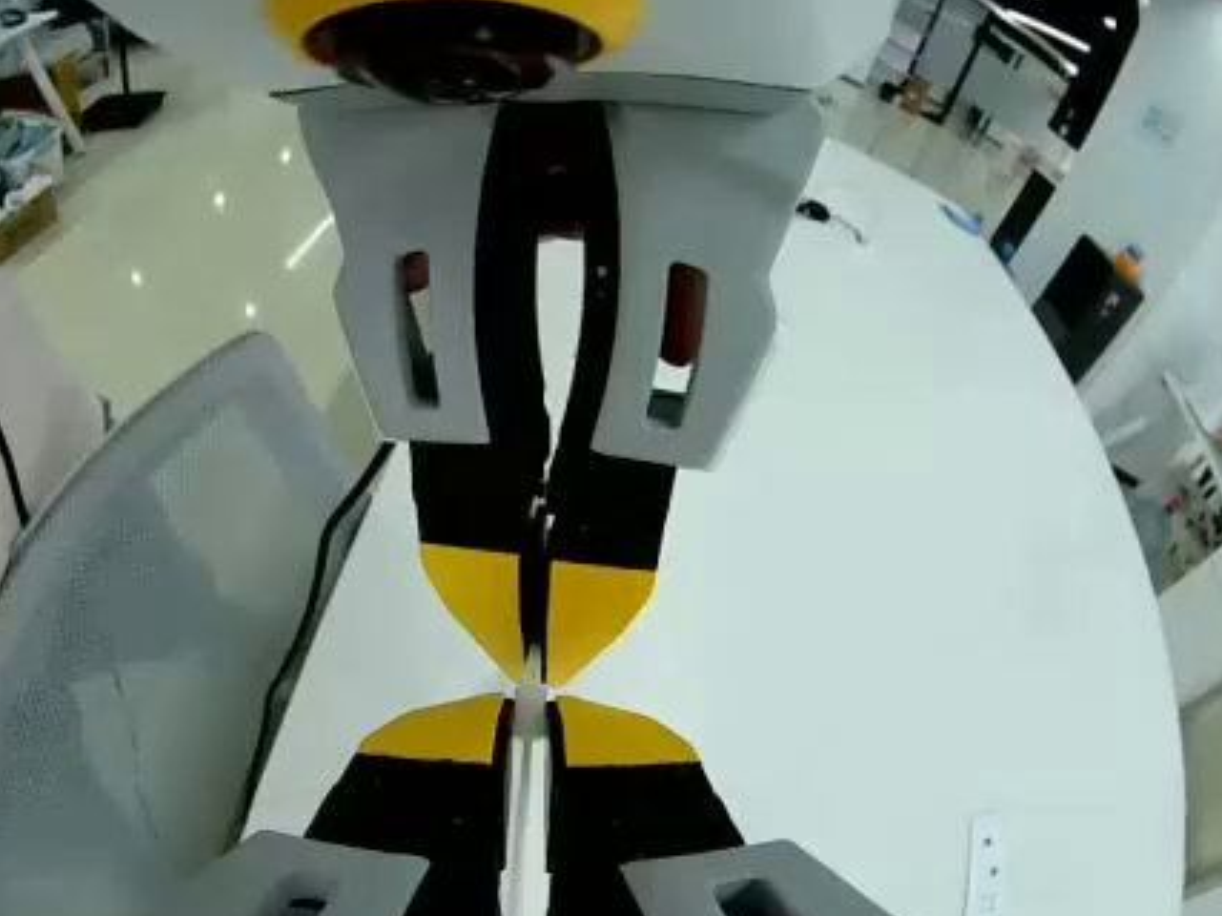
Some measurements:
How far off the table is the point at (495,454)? Its height is 0.312 m.
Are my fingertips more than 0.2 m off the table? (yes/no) Yes
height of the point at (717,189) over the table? It's 0.365 m up.
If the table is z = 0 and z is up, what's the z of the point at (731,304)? It's 0.351 m up.
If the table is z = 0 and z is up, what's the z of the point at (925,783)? It's 0.000 m up.
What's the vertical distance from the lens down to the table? The camera is at 0.400 m.
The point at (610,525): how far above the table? It's 0.308 m up.
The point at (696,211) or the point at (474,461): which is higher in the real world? The point at (696,211) is higher.
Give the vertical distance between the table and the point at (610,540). Its height is 0.305 m.
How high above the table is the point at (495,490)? It's 0.307 m up.
